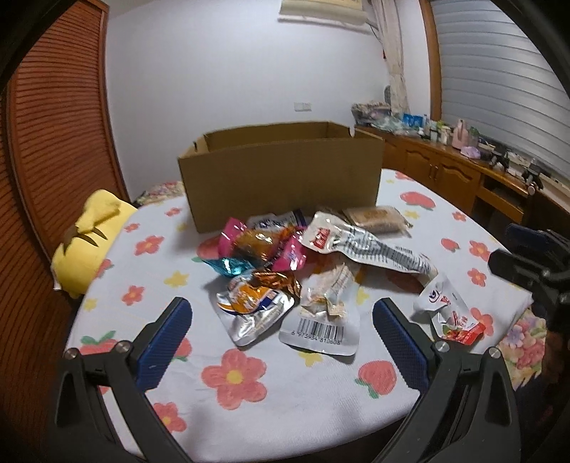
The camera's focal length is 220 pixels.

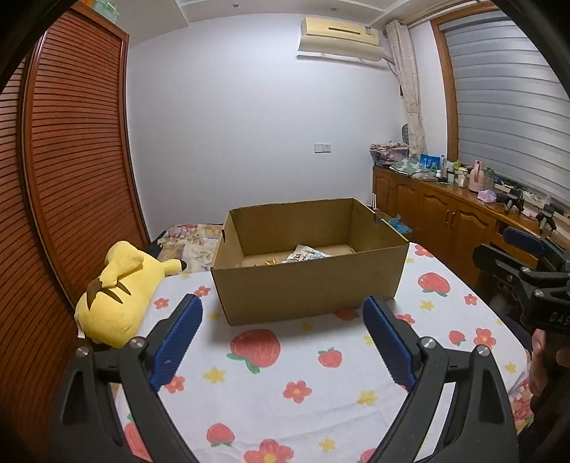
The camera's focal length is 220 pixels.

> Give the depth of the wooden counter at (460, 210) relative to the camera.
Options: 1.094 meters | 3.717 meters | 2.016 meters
1.094 meters
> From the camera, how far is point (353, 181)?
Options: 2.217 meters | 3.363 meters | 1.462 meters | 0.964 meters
2.217 meters
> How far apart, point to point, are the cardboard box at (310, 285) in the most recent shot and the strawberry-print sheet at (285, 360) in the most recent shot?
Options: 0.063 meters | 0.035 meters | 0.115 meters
0.115 meters
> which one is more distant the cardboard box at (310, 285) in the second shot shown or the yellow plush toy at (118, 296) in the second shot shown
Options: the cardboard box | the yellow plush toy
the yellow plush toy
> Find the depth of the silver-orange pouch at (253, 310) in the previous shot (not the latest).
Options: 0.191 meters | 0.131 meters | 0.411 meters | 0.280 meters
0.191 meters
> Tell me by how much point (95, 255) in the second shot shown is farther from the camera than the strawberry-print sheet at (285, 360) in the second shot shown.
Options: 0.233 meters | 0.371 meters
0.371 meters
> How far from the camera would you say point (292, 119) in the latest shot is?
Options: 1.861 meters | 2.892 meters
1.861 meters
